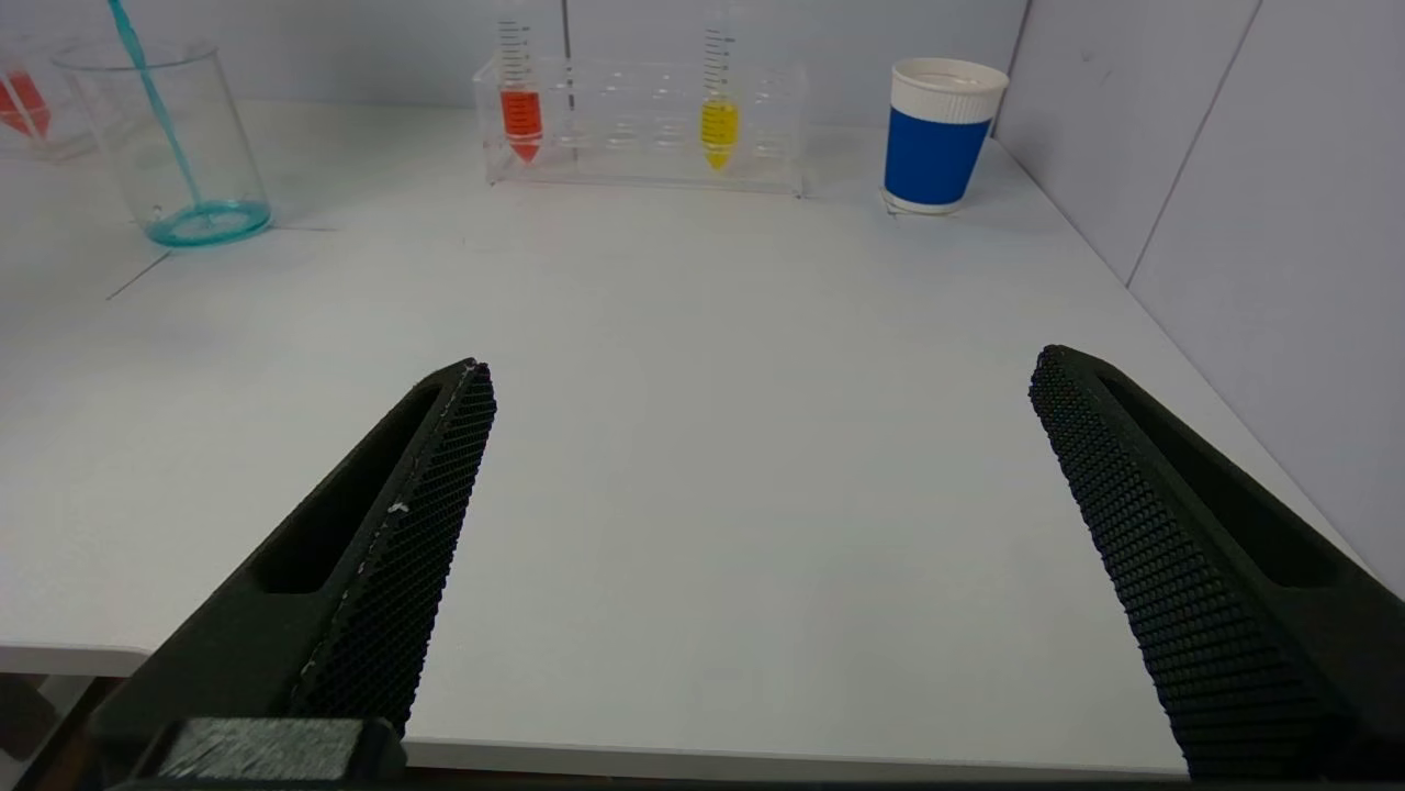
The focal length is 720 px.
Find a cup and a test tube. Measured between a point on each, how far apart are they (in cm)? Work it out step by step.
Cup: pixel (948, 91), depth: about 45.4 cm
Test tube: pixel (519, 111), depth: about 51.2 cm
Gap across the image: about 28.9 cm
Depth gap = 51.2 - 45.4 = 5.8 cm
Total distance = sqrt(gap across the image^2 + depth gap^2) = sqrt(28.9^2 + 5.8^2) = 29.5 cm
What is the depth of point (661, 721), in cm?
21.6
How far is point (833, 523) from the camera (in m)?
0.282
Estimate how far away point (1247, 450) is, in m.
0.326
